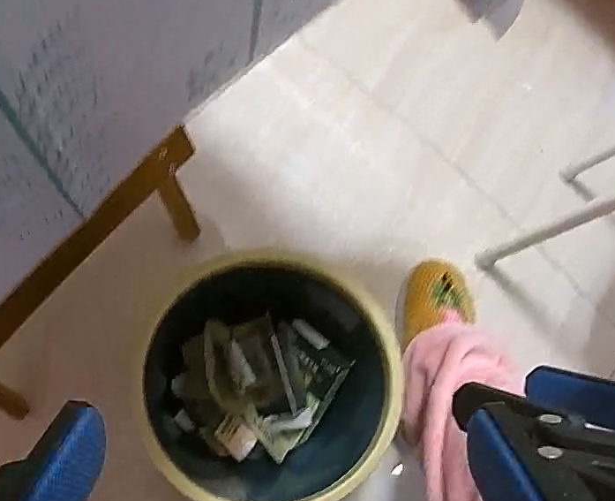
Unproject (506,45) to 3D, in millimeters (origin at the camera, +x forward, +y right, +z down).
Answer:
(1010, 407, -418)

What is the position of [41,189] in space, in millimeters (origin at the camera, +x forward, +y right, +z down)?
(169, -90, -21)

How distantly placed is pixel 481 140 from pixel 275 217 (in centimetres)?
40.4

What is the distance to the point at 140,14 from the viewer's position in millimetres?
143

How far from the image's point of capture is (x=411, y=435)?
26.69 inches

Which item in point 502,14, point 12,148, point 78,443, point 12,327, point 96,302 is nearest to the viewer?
point 78,443

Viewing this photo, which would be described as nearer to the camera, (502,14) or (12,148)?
(12,148)

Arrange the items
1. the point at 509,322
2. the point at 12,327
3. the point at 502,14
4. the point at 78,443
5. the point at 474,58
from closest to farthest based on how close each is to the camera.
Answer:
1. the point at 78,443
2. the point at 502,14
3. the point at 12,327
4. the point at 509,322
5. the point at 474,58

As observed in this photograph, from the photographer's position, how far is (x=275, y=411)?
59.2 cm

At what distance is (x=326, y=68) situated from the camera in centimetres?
89.5

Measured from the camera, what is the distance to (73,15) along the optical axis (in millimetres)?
120

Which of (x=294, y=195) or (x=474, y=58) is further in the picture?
(x=474, y=58)

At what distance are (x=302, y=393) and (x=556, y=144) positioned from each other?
0.72 metres

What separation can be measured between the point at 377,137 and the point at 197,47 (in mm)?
715

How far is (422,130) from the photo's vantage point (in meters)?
0.90

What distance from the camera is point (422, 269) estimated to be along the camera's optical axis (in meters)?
0.79

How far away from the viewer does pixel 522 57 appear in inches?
39.82

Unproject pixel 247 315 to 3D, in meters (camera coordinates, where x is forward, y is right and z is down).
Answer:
(0.605, -0.067, 0.072)

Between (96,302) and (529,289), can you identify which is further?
(529,289)

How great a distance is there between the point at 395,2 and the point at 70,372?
0.87 meters

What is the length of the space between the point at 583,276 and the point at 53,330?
2.883ft

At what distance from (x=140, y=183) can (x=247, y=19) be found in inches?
17.39

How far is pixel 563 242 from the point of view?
2.966 feet
